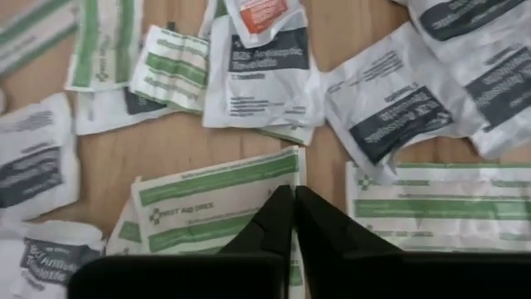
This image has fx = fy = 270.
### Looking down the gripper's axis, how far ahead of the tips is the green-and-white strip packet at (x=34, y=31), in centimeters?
6.0

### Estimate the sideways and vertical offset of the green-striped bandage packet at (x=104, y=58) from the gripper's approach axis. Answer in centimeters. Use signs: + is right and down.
[-9.3, -5.2]

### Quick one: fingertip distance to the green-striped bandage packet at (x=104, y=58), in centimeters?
11.4

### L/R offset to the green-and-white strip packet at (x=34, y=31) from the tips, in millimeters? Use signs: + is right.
-138

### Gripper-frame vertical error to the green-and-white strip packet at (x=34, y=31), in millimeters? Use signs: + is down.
-65

